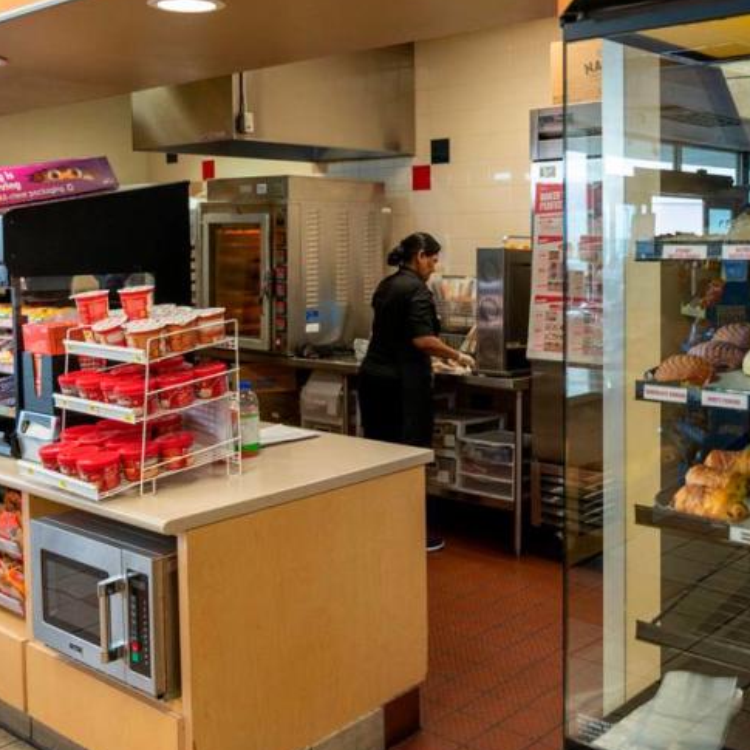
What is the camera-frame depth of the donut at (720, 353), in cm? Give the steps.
Edge pixels: (690, 348), (739, 368)
True span parallel to the image plane ≈ 12.0 cm
Span in the image = √((739 − 690)² + (368 − 348)²) = 53 px
Focal length ≈ 940 px
Distance from the camera = focal length × true span / span in the image = 940 × 12.0 / 53 = 212.8 cm
